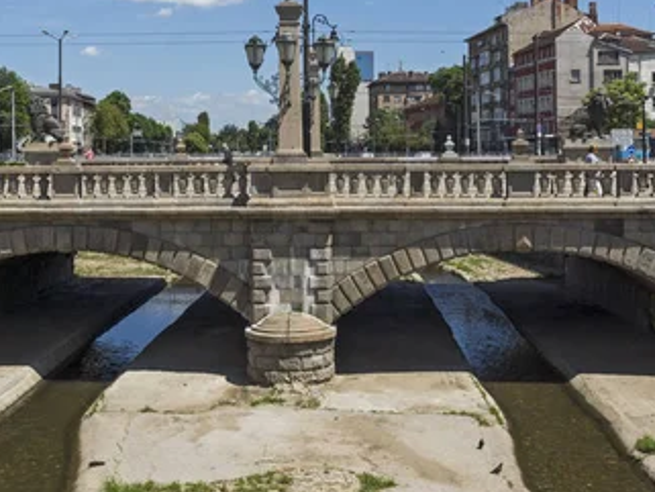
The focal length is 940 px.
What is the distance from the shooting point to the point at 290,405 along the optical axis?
1916cm

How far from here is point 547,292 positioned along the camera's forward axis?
33612mm

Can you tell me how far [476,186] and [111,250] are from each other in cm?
825

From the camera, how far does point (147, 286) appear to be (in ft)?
117

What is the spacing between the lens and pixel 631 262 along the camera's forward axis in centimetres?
2064

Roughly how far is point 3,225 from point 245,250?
18.2 feet

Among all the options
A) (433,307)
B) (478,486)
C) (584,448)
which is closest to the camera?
(478,486)

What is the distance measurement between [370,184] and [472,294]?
47.9 feet

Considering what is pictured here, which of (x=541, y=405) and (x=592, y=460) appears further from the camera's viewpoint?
(x=541, y=405)

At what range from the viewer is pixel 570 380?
2196 cm

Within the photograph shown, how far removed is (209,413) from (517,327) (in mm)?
12694

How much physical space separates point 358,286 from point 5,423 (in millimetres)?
7913

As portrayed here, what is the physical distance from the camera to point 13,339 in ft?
83.0

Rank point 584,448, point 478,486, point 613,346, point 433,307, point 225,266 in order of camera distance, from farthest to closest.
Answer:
point 433,307
point 613,346
point 225,266
point 584,448
point 478,486

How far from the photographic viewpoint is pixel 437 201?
20456mm

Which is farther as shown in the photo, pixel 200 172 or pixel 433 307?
pixel 433 307

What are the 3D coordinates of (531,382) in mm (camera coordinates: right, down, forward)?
(4765, 3191, 22362)

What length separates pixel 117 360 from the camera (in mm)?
25120

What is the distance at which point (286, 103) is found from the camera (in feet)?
67.0

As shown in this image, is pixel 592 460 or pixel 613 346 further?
pixel 613 346

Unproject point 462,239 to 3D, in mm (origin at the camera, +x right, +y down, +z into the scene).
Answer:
(2920, -140, 20552)

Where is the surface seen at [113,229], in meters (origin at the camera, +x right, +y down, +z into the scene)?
(-4.82, -0.37, 20.85)

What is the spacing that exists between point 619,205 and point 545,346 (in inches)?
238
